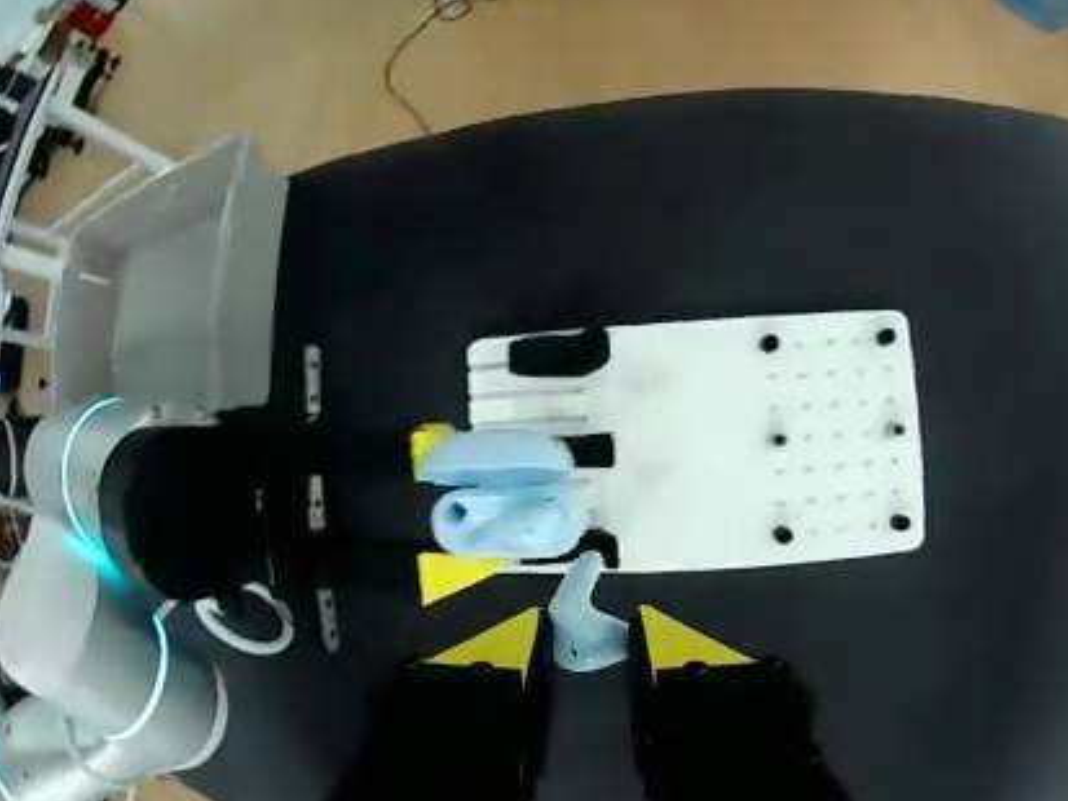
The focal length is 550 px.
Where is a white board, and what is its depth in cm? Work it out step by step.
Pixel: (764, 432)
Opposite edges: (688, 324), (704, 569)
Span in pixels = √((704 − 688)² + (569 − 324)²) = 246 px
True span ≈ 15.6 cm
Depth = focal length × true span ÷ span in pixels = 550 × 15.6 ÷ 246 = 34.9 cm
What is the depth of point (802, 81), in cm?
110.0
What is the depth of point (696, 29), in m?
1.148
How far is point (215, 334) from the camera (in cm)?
31.9
